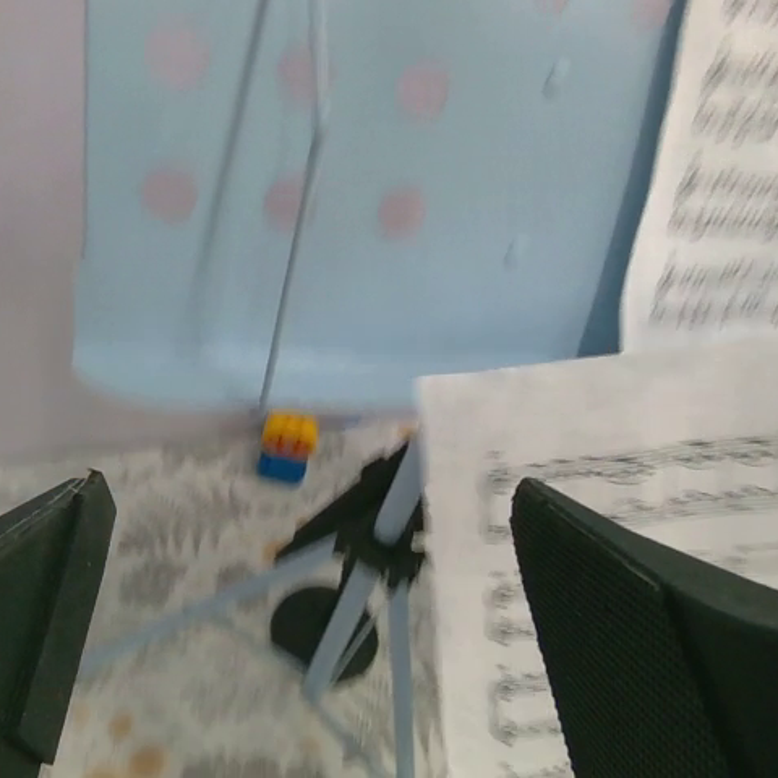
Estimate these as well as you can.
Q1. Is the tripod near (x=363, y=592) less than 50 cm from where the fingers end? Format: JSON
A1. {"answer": true}

